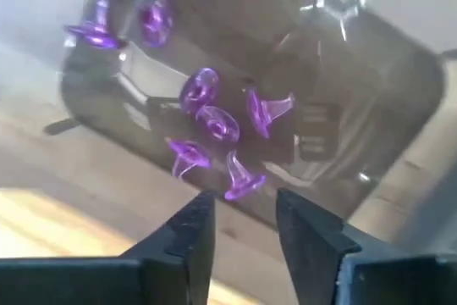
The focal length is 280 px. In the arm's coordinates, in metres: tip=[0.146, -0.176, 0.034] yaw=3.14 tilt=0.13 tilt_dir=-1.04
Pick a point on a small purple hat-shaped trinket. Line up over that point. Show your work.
Small purple hat-shaped trinket: pixel (200, 88)
Spot straight below the gripper: (248, 166)
Gap right in the image ~ -0.026 m
Gap up in the image ~ 0.042 m
Image right, in the arm's axes = (cos(yaw), sin(yaw)) = (cos(3.14), sin(3.14)) = (-1.000, 0.002)
Image up, in the arm's axes = (-sin(yaw), cos(yaw)) = (-0.002, -1.000)
Move = gap right * image right + gap up * image up = -0.026 * (-1.000, 0.002) + 0.042 * (-0.002, -1.000) = (0.026, -0.042) m
Target = tip + move = (0.146, -0.176) + (0.026, -0.042) = (0.172, -0.218) m
Length of the move = sqrt(0.026**2 + (-0.042)**2) = 0.049 m
Lined up to begin with (within 0.02 m)? 0.049 >= 0.02, so no
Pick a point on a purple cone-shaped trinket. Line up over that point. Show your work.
Purple cone-shaped trinket: pixel (247, 182)
Spot straight below the gripper: (248, 166)
Gap right in the image ~ -0.001 m
Gap up in the image ~ -0.010 m
Image right, in the arm's axes = (cos(yaw), sin(yaw)) = (cos(3.14), sin(3.14)) = (-1.000, 0.002)
Image up, in the arm's axes = (-sin(yaw), cos(yaw)) = (-0.002, -1.000)
Move = gap right * image right + gap up * image up = -0.001 * (-1.000, 0.002) + (-0.010) * (-0.002, -1.000) = (0.001, 0.010) m
Target = tip + move = (0.146, -0.176) + (0.001, 0.010) = (0.147, -0.166) m
Length of the move = sqrt(0.001**2 + 0.010**2) = 0.010 m
Lined up to begin with (within 0.02 m)? 0.010 < 0.02, so yes
